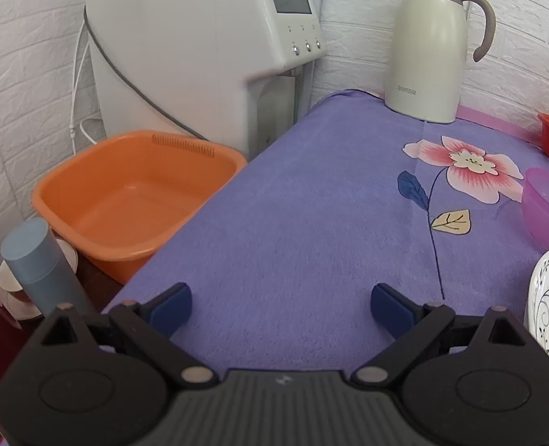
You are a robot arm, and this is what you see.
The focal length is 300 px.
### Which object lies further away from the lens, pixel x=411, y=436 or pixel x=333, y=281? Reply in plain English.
Pixel x=333, y=281 is the more distant one.

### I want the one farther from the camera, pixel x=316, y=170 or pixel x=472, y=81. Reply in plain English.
I'd go with pixel x=472, y=81.

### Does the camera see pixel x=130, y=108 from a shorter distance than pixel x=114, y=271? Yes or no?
no

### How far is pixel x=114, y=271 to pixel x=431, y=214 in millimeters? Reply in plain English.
Roughly 363 mm.

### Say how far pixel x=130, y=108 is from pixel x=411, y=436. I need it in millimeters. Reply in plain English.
Around 642 mm.

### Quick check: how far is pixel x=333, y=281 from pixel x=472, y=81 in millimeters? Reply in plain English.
The distance is about 539 mm.

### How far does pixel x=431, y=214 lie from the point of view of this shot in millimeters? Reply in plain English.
That's 211 mm.

